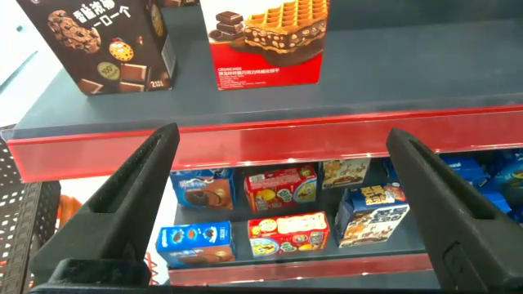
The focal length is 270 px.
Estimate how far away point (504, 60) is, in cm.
27.4
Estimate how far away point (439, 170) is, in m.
0.098
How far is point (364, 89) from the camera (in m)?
0.250
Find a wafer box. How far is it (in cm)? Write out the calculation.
Pixel: (265, 41)
Edge pixels: (210, 44), (324, 44)
Size in pixels = 324 - 210 = 114 px
Real size ≈ 9.8 cm
Depth = focal length × real size / size in pixels = 270 × 9.8 / 114 = 23.2 cm
